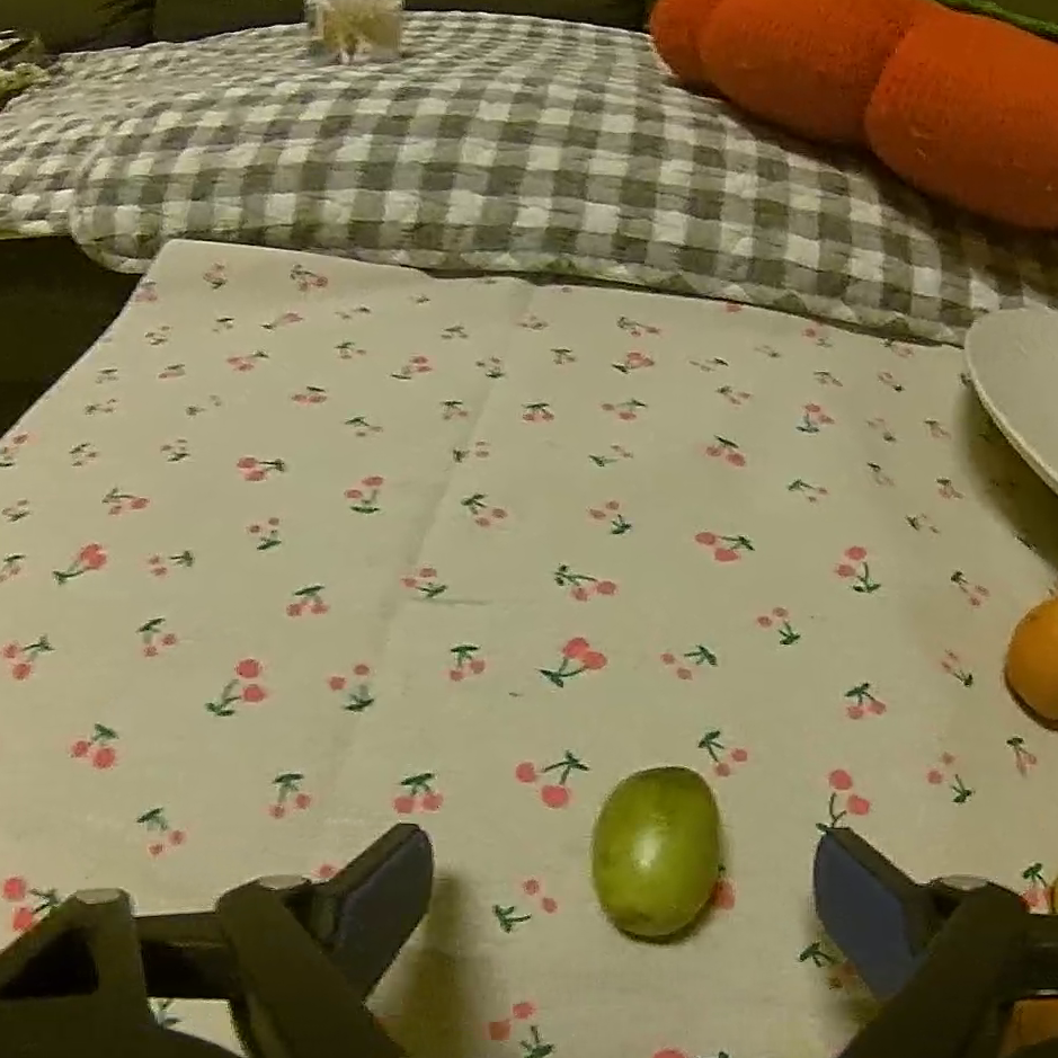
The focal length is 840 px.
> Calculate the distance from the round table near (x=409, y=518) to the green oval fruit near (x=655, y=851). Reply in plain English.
Straight line: 13.2 centimetres.
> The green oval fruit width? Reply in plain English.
About 2.7 centimetres across.
